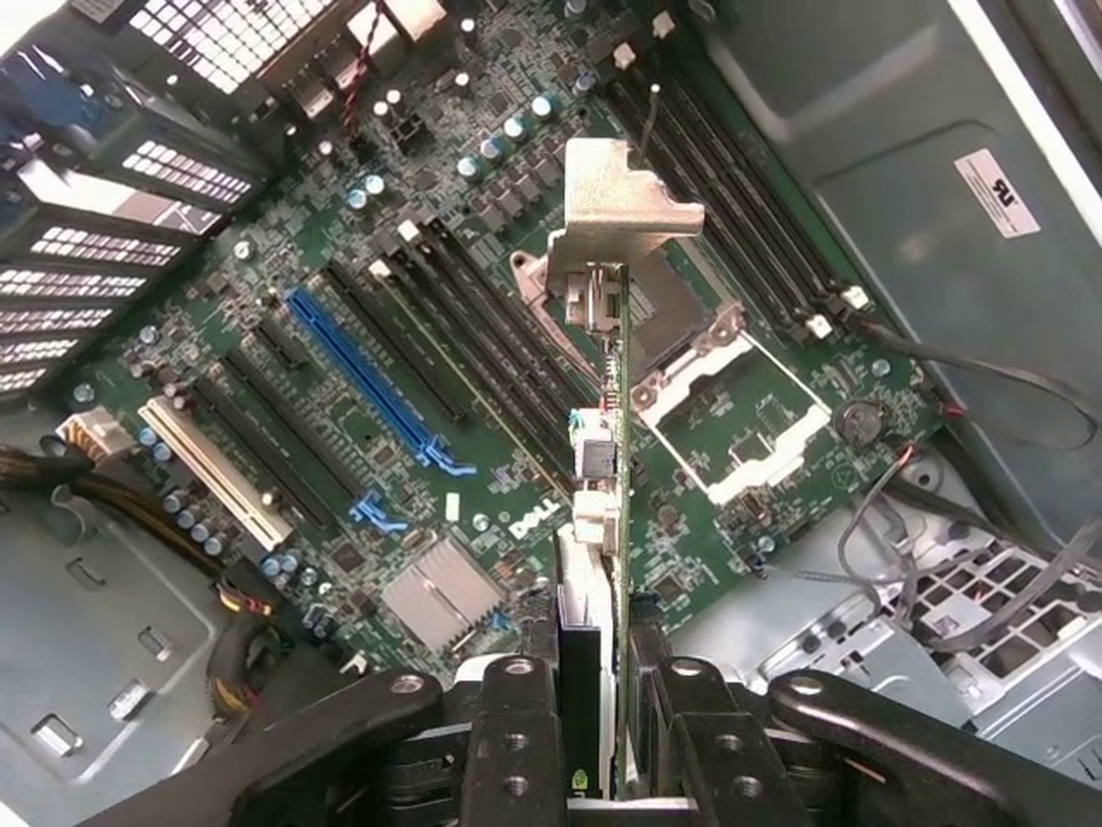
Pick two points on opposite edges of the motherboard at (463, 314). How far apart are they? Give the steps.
Actual span ≈ 28.7 cm
Endpoints: (319, 128), (696, 614)
Span in the image = √((696 - 319)² + (614 - 128)²) = 615 px
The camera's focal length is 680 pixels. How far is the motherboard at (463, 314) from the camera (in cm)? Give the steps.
Depth = focal length · actual span / span in the image = 680 · 28.7 / 615 = 31.7 cm
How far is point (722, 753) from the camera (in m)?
0.08
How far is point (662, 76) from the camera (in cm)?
29.5
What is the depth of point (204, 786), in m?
0.08
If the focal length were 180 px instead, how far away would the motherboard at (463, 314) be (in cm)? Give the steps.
Depth = focal length · actual span / span in the image = 180 · 28.7 / 615 = 8.4 cm
